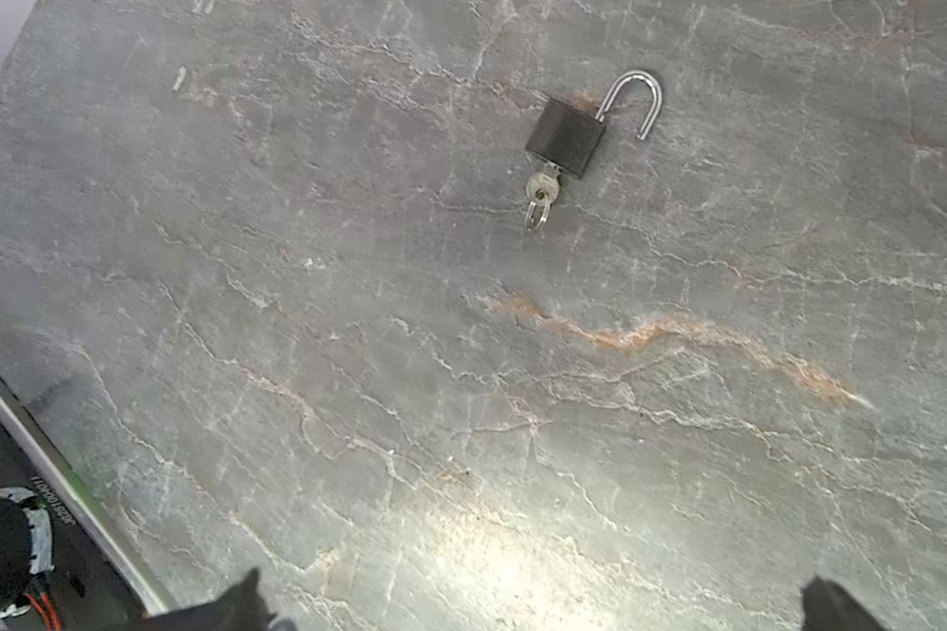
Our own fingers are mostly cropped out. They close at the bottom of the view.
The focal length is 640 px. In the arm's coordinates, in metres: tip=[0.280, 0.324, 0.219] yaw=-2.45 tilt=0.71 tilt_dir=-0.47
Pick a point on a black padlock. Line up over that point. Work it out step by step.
Black padlock: at (565, 134)
Going straight down, the gripper lands at: (673, 452)
Error right in the image ~ -0.045 m
Error up in the image ~ 0.142 m
Image right, in the arm's axes = (cos(yaw), sin(yaw)) = (cos(-2.45), sin(-2.45)) = (-0.770, -0.638)
Image up, in the arm's axes = (-sin(yaw), cos(yaw)) = (0.638, -0.770)
Move = error right * image right + error up * image up = -0.045 * (-0.770, -0.638) + 0.142 * (0.638, -0.770) = (0.125, -0.081) m
New position = tip + move = (0.280, 0.324) + (0.125, -0.081) = (0.405, 0.243) m
Length of the move = sqrt(0.125**2 + (-0.081)**2) = 0.149 m
Lined up to begin with (within 0.02 m)? 0.149 >= 0.02, so no
